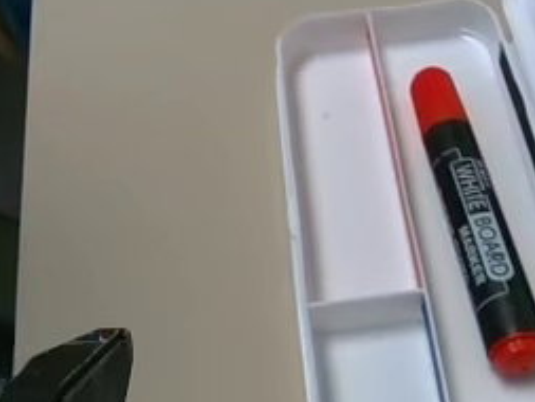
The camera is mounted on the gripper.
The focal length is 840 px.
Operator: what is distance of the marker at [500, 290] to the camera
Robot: The estimated depth of the marker at [500, 290] from the camera is 9.7 inches.
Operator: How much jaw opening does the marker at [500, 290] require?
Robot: The true width of the marker at [500, 290] is 0.6 inches.
